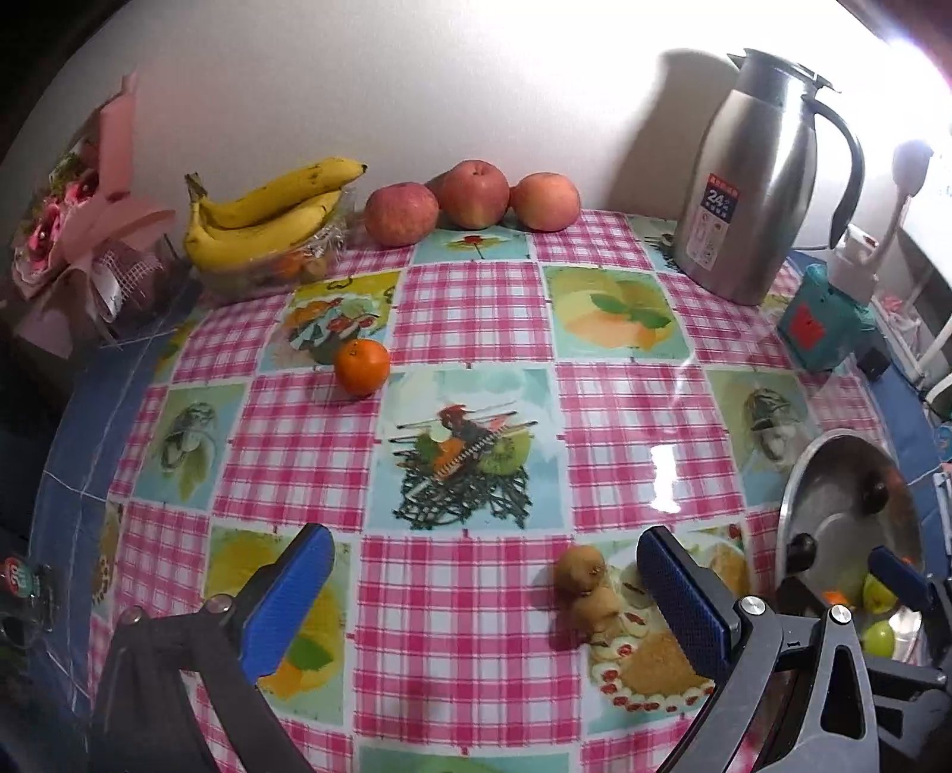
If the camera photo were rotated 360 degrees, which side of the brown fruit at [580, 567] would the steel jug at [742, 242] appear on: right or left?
right

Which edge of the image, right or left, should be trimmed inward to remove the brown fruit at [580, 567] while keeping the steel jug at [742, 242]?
left

